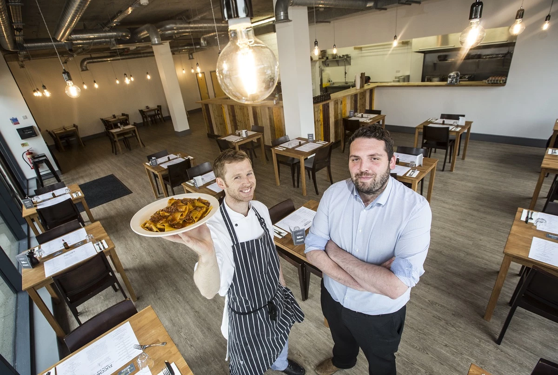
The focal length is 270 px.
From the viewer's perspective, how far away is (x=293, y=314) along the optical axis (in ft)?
6.45

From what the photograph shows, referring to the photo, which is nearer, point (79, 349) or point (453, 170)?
point (79, 349)

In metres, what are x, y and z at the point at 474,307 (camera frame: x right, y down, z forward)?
(1.95, 1.20, 2.66)

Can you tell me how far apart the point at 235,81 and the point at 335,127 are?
21.4 feet

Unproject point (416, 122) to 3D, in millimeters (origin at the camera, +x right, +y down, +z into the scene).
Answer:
(4065, -1912, 7867)

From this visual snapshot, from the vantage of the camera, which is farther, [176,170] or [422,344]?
[176,170]

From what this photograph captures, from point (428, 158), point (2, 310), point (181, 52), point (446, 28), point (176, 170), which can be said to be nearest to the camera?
point (2, 310)

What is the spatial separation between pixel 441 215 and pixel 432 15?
17.9 feet

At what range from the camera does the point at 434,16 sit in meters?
6.54

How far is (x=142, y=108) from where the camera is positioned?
530 inches

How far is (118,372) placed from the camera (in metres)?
1.55

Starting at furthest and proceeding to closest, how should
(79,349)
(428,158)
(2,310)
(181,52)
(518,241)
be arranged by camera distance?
(181,52)
(428,158)
(2,310)
(518,241)
(79,349)

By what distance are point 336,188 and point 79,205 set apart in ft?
21.2

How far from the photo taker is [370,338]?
1.61 m

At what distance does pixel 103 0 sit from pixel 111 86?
805cm

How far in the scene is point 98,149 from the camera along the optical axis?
10.2 meters

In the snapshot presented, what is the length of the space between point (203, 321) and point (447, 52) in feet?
31.6

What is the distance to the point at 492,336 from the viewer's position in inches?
93.8

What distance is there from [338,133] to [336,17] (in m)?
3.48

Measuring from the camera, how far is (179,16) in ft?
26.3

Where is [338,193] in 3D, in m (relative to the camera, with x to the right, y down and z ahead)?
(0.37, 0.03, 1.65)

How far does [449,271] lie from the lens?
10.2 ft

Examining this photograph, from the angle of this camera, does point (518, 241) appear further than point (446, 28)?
No
